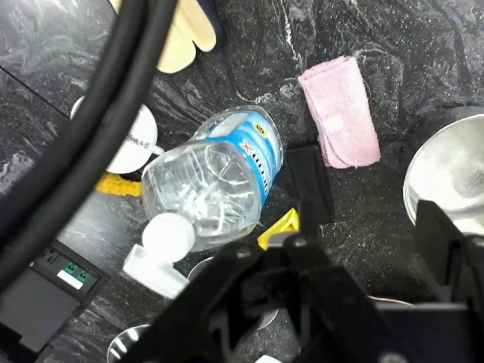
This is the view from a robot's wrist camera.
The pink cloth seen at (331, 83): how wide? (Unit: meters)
0.073 meters
